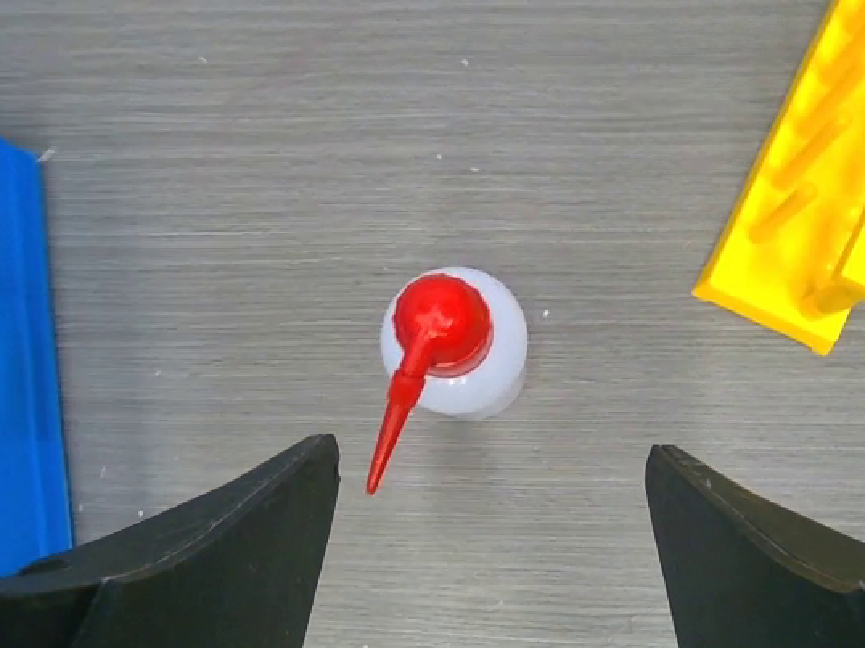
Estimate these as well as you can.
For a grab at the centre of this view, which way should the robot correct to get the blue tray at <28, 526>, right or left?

left

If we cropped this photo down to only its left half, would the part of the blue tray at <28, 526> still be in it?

yes

